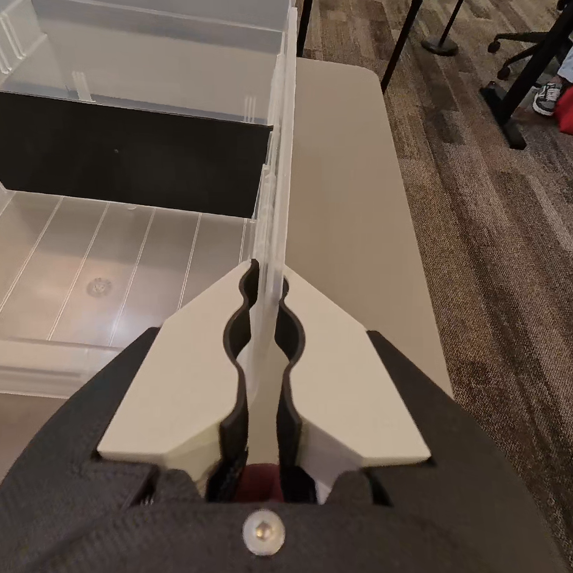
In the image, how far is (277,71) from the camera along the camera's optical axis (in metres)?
0.271

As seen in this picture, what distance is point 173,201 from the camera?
0.249 m

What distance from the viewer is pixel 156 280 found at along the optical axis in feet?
0.726

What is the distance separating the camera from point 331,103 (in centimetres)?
38.3

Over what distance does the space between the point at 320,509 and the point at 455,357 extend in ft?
3.861

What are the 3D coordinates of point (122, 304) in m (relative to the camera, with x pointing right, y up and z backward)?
(-0.104, -0.011, -0.208)

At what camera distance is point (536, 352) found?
1.152 meters

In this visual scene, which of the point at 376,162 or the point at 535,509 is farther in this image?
the point at 376,162

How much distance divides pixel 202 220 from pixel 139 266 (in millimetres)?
59

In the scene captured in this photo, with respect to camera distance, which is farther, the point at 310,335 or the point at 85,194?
the point at 85,194

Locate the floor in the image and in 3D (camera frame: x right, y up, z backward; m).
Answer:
(515,243), at (0.902, 0.168, -1.438)

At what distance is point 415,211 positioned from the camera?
145.7cm

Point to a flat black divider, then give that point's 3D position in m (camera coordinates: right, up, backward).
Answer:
(102,160), at (-0.123, 0.084, -0.220)

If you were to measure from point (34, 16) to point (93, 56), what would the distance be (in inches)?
1.72

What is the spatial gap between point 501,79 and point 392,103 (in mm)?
885

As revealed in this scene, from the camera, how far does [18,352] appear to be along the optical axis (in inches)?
5.10

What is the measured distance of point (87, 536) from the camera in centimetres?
4.6

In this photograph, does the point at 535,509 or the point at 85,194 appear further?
the point at 85,194

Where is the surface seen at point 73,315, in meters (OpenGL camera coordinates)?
(-0.130, -0.018, -0.198)
